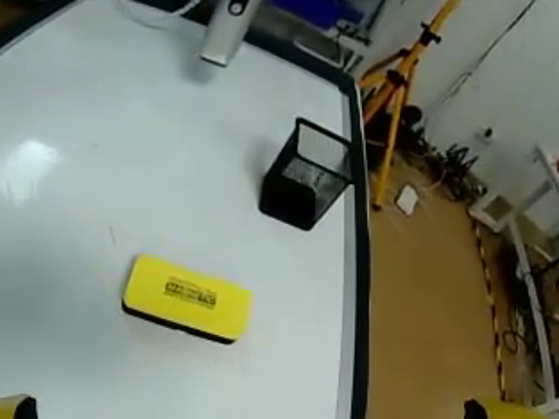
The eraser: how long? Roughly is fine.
Around 113 mm, longest side.
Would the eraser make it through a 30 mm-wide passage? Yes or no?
no
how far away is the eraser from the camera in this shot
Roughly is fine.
Maybe 319 mm.
